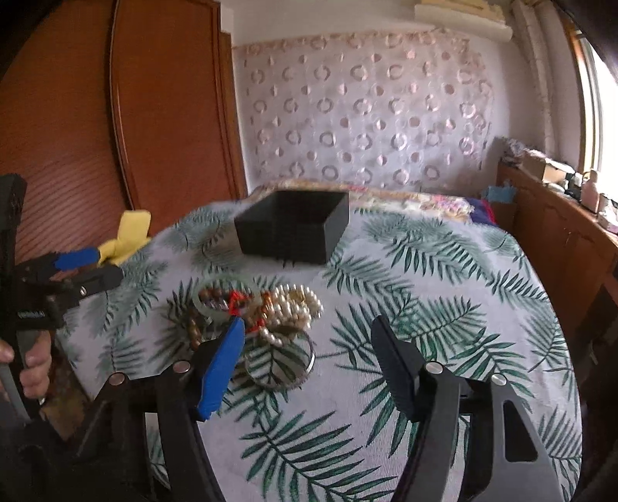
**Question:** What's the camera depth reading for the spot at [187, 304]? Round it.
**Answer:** Around 0.25 meters.

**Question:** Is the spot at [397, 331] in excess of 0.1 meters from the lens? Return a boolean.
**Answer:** true

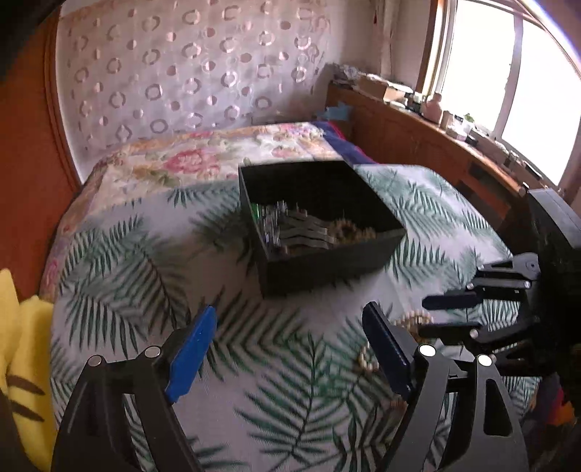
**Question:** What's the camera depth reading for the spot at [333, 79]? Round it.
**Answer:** Around 1.71 meters.

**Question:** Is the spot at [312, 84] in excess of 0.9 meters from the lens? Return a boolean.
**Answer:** true

